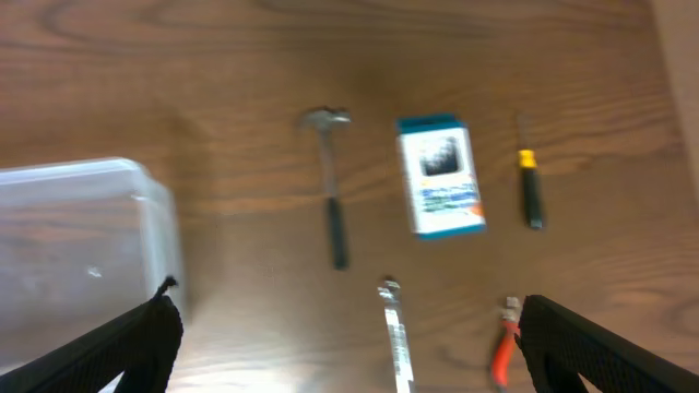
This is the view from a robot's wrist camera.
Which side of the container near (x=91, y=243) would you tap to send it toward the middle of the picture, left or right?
left
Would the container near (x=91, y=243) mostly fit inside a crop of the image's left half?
yes
